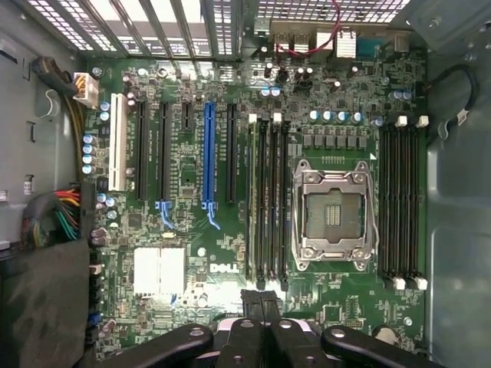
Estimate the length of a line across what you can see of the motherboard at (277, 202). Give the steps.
True size ≈ 30.4 cm
Edge pixels: (97, 207), (424, 199)
Size in pixels = √((424 - 97)² + (207 - 199)²) = 327 px
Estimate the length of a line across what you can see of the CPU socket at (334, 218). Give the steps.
True size ≈ 8.3 cm
Edge pixels: (334, 171), (334, 261)
Size in pixels = 261 - 171 = 90 px
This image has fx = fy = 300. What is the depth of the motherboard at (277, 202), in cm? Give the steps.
Depth = focal length × true size / size in pixels = 300 × 30.4 / 327 = 27.9 cm
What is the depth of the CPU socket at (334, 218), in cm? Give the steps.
Depth = focal length × true size / size in pixels = 300 × 8.3 / 90 = 27.7 cm
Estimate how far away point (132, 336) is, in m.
0.28
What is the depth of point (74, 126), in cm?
26.8
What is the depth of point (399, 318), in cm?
28.6
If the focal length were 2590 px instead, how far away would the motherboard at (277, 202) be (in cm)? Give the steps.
Depth = focal length × true size / size in pixels = 2590 × 30.4 / 327 = 240.8 cm
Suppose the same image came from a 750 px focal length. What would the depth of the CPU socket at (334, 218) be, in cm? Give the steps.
Depth = focal length × true size / size in pixels = 750 × 8.3 / 90 = 69.2 cm
